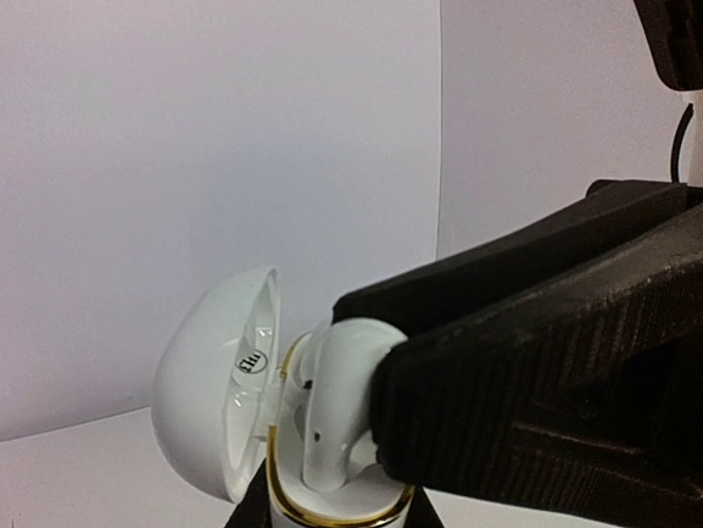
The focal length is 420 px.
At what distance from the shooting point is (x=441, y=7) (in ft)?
2.93

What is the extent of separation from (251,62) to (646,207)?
2.190ft

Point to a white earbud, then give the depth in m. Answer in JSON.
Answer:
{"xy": [339, 400], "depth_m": 0.053}

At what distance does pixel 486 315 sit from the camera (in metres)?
0.05

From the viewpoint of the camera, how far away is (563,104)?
2.414ft

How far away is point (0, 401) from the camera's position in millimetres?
432

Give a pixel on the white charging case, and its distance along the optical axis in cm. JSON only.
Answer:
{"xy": [333, 511], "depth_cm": 5.7}

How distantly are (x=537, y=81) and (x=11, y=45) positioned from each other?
0.94 metres

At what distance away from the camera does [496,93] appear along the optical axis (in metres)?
0.84

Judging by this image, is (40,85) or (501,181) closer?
(40,85)

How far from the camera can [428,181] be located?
97.3 cm

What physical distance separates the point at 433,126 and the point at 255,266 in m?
0.55

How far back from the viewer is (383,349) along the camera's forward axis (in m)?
0.05

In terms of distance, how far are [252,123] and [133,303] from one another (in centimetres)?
34.2

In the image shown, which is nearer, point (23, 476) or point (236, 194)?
point (23, 476)

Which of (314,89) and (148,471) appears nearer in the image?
(148,471)

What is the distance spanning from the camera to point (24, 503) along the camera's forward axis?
0.33m

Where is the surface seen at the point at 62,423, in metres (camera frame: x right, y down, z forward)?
(-0.448, 0.253, 0.506)

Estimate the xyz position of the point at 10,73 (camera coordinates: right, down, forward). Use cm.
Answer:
(-44.2, -24.8, 37.1)
